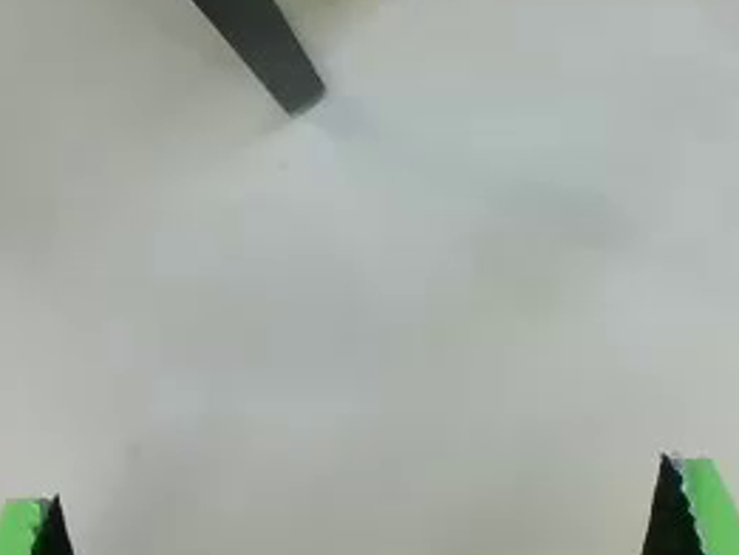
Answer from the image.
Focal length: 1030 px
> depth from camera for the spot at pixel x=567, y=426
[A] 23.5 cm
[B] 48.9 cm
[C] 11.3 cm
A
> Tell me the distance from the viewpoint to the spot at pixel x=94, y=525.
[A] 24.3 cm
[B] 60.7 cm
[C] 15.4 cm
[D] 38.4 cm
A
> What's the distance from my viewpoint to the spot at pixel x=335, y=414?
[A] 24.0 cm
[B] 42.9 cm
A
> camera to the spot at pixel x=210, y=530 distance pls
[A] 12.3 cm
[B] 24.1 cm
B
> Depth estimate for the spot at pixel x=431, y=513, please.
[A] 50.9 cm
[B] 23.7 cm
B
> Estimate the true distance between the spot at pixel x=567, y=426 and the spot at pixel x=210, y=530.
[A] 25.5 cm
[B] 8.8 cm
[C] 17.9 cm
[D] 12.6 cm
B
